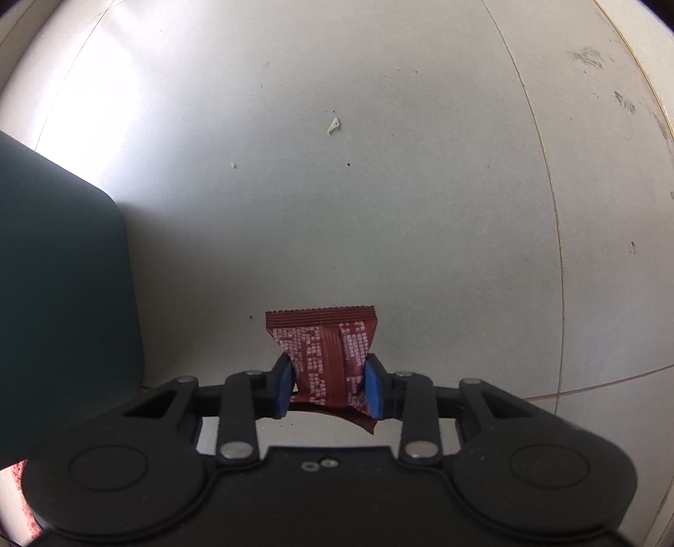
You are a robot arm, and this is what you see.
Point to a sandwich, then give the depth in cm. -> I can't find the sandwich in this picture.
Can you see a dark red snack wrapper? Answer yes or no. -> yes
What's the length of the vector from the small pale scrap at 334,125 to the spot at 522,287, in cm? A rough figure will do. -> roughly 17 centimeters
